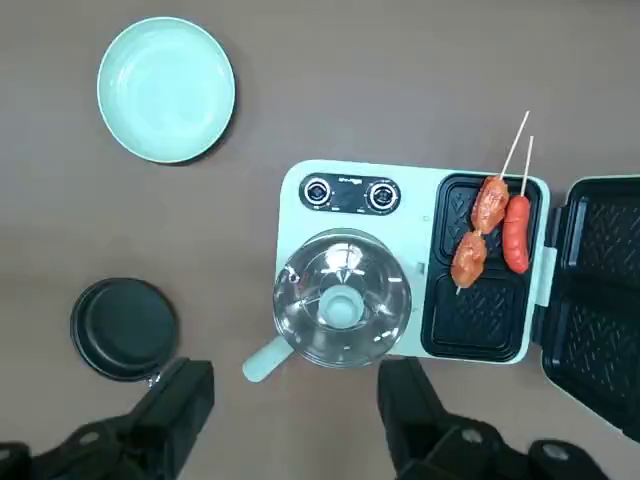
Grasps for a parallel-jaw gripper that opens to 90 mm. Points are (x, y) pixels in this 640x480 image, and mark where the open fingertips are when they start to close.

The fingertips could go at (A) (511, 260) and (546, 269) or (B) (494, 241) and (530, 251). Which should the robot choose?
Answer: B

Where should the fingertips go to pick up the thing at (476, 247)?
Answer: [[464, 225], [528, 247]]

